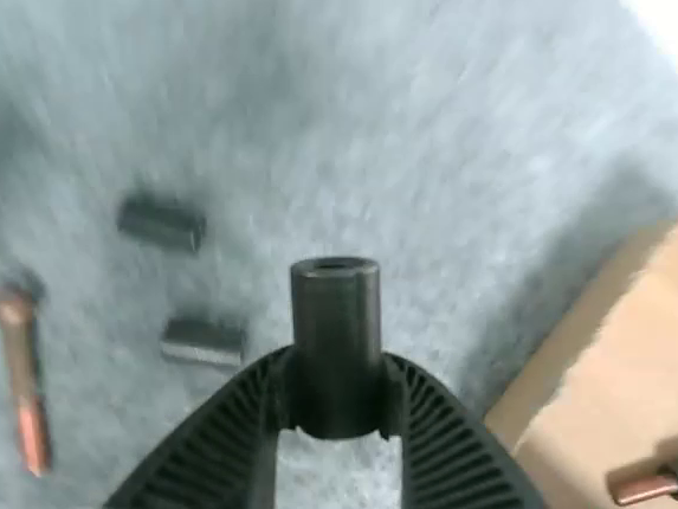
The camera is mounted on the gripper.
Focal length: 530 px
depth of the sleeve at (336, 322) approximately 10.2 cm
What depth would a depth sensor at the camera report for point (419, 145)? approximately 26.7 cm
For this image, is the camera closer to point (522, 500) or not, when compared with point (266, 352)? yes
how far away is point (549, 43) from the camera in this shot approximately 28.3 cm
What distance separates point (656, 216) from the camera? approximately 28.0 cm
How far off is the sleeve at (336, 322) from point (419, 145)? approximately 18.4 cm
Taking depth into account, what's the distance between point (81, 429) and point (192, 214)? approximately 10.2 cm
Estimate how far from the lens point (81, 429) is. approximately 23.2 cm
